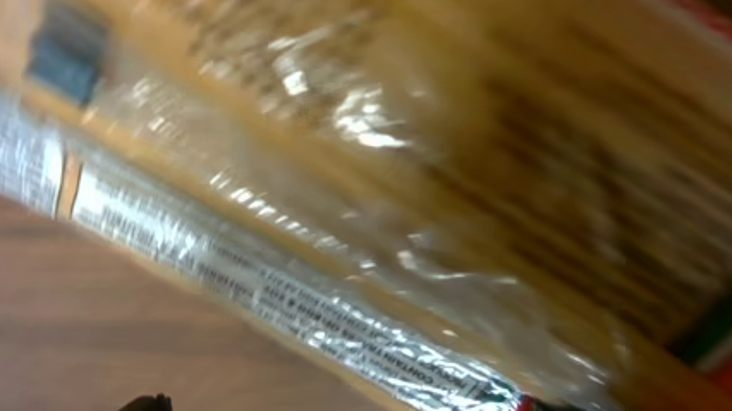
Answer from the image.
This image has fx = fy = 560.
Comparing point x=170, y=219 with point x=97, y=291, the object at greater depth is point x=97, y=291.
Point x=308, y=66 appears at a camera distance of 0.078 m.
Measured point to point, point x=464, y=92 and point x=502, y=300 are 0.031 m apart.
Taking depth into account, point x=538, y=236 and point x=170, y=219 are 0.062 m apart.
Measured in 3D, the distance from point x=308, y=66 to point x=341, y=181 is 0.017 m.
